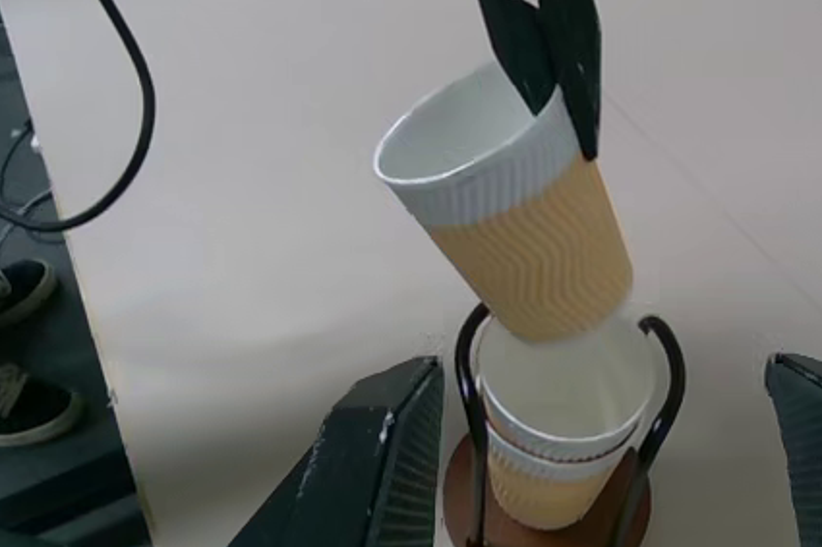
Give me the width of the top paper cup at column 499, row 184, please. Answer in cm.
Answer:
~5.2 centimeters
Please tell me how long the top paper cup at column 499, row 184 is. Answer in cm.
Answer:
~9.7 centimeters
